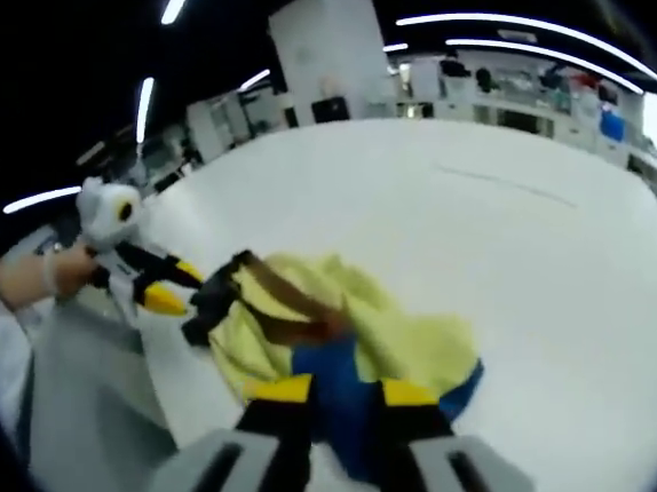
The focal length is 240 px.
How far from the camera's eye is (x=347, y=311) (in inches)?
6.42

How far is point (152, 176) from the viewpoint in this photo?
4.28 metres

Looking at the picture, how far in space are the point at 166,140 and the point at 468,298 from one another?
6171 mm

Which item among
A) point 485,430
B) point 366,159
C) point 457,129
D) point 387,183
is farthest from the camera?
point 457,129

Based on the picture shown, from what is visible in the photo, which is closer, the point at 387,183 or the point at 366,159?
the point at 387,183

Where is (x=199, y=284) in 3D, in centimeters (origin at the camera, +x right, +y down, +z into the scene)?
(-16.3, 4.5, 27.0)

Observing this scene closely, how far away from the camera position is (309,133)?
3.884 feet

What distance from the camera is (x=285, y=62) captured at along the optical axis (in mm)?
2540

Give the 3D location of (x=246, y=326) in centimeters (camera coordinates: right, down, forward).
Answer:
(-6.5, 6.3, 17.5)

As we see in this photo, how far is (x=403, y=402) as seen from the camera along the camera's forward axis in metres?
0.08

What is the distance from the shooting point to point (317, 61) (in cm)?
229.8

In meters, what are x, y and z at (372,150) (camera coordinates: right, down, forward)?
(0.119, -0.268, 0.625)

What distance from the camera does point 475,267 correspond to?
0.709ft

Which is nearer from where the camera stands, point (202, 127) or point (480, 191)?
point (480, 191)

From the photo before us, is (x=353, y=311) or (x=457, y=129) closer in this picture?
(x=353, y=311)

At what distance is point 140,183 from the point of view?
13.503 ft

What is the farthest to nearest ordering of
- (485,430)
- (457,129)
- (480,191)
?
(457,129) → (480,191) → (485,430)

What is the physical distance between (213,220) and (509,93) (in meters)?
4.35

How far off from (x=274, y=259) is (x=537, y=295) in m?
0.26

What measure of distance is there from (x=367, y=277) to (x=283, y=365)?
0.10m

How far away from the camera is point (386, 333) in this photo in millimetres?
144

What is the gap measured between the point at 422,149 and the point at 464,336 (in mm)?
554

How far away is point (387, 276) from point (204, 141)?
6.15 metres
